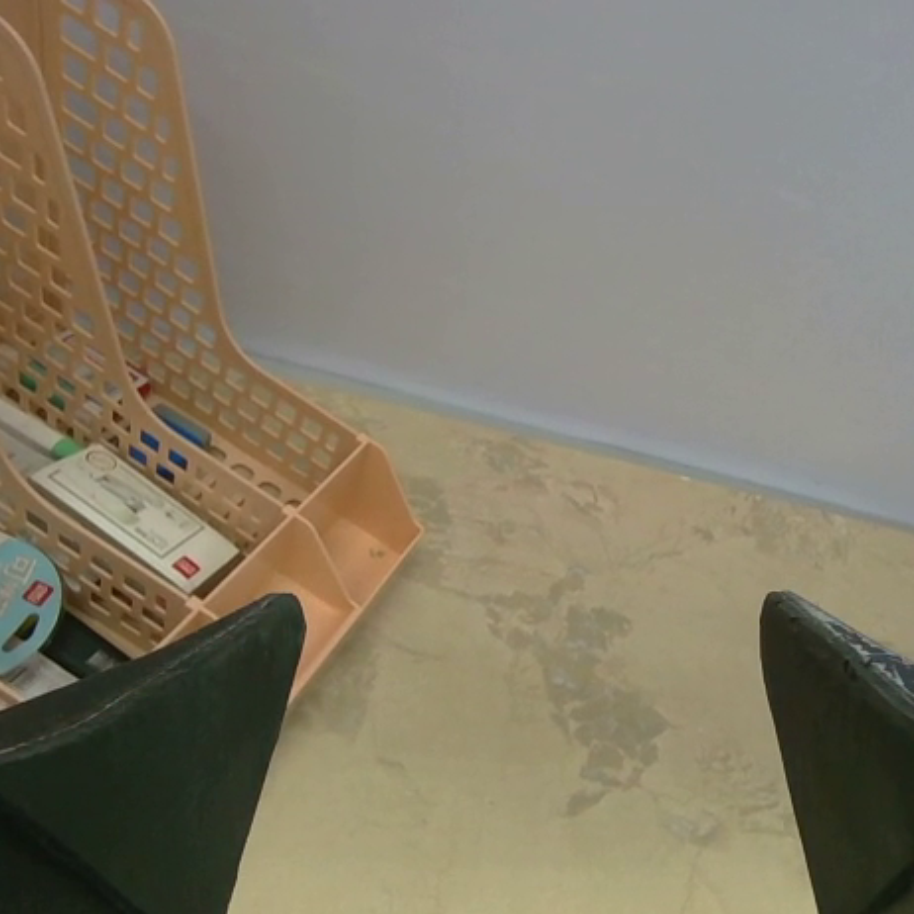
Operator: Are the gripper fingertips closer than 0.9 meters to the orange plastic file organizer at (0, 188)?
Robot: Yes.
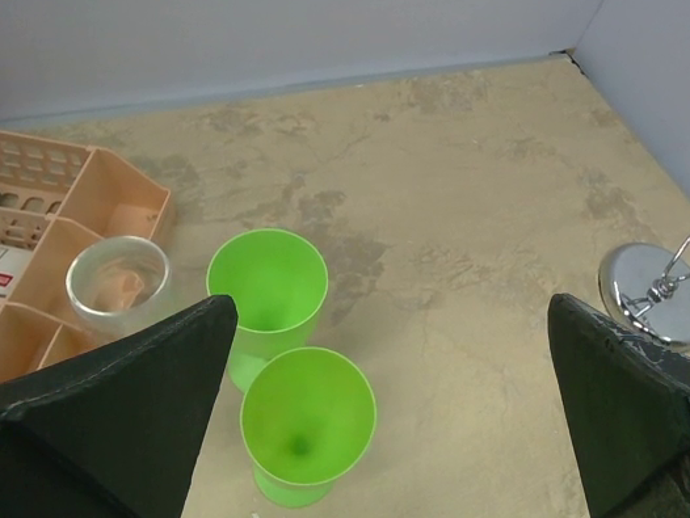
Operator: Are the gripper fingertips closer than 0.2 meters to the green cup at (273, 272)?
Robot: No.
